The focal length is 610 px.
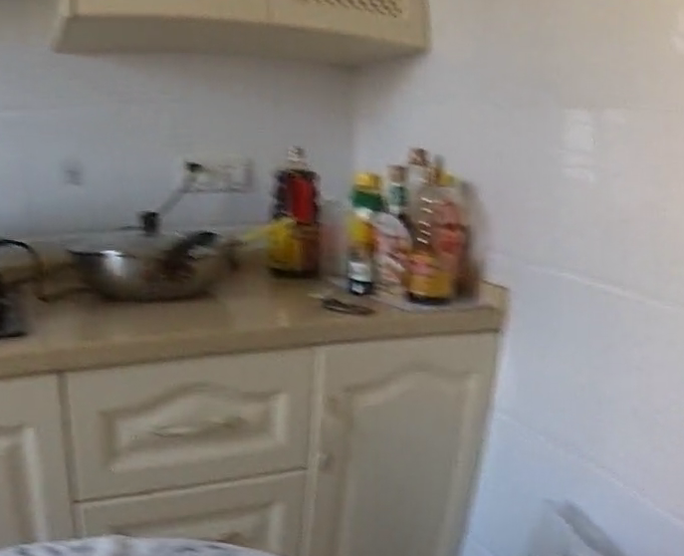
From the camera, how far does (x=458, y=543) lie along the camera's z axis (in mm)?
1294

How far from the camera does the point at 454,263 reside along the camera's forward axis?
121.9 cm

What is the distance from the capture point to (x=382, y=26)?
1283mm

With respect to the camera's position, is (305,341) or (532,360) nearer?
(305,341)

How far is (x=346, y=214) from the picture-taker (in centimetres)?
138.0

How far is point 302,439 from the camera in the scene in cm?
102.5

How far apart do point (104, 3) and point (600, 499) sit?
3.954 ft

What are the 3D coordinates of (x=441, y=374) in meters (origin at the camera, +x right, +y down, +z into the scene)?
(0.189, 0.171, 1.158)

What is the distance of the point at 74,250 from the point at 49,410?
0.36 m

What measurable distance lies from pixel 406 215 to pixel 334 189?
44.6cm

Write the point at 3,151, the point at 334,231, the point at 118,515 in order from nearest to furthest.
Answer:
the point at 118,515 → the point at 3,151 → the point at 334,231

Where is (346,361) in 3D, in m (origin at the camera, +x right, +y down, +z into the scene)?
(0.009, 0.137, 1.042)

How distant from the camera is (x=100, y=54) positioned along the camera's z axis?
1274mm

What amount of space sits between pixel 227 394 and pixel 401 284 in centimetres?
42.2

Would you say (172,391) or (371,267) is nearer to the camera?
(172,391)

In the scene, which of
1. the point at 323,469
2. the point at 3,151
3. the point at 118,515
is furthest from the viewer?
the point at 3,151

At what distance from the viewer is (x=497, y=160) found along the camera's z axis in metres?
1.19

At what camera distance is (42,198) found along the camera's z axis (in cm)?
124.9

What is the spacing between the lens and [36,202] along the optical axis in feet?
4.08

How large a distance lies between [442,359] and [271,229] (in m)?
0.47

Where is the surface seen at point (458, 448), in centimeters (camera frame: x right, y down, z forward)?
(24.4, 32.9, 122.5)

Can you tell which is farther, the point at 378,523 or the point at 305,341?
the point at 378,523

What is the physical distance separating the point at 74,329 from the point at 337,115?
0.96m
